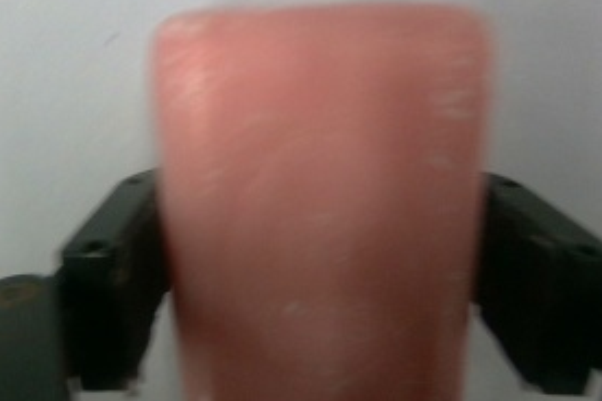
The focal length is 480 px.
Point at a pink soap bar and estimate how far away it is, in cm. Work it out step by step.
Location: (319, 214)
Edges: (164, 221), (478, 221)
Size in the image = 478 - 164 = 314 px
Physical size: about 4.5 cm
Distance = focal length * physical size / size in the image = 480 * 4.5 / 314 = 6.9 cm
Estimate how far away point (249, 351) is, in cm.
7.1
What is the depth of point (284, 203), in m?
0.065
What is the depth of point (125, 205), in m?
0.076
